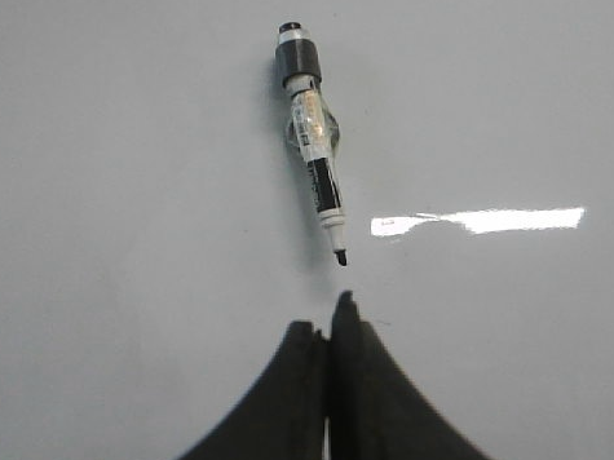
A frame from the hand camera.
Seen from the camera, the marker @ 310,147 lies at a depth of 34.0 centimeters.
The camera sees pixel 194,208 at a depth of 36.6 centimeters.
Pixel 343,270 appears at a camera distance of 35.6 centimeters.
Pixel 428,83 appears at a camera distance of 36.8 centimeters.
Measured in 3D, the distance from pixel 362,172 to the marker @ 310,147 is 4.0 centimeters.
